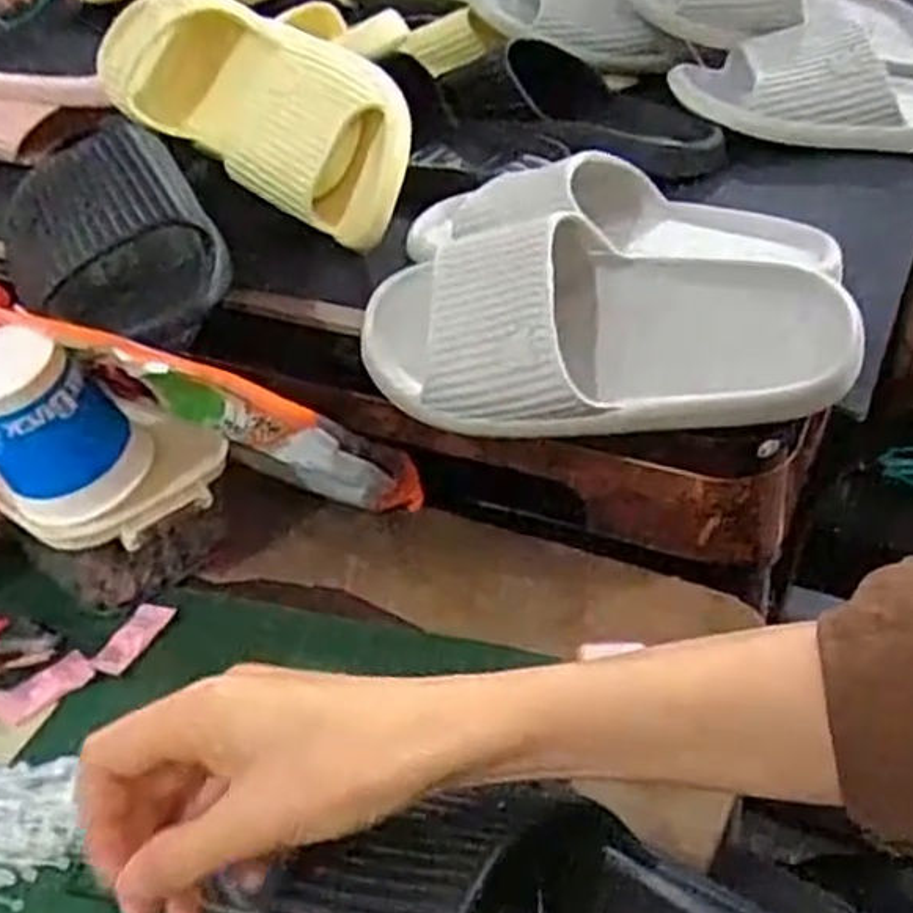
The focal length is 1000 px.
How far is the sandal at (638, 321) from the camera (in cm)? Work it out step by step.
Opposite edges: (362, 334), (861, 315)
Physical span ≈ 26.3 cm
Span in the image = sqrt((861 - 362)^2 + (334 - 315)^2) = 499 px
Depth = focal length * physical span / span in the image = 1000 * 26.3 / 499 = 52.7 cm
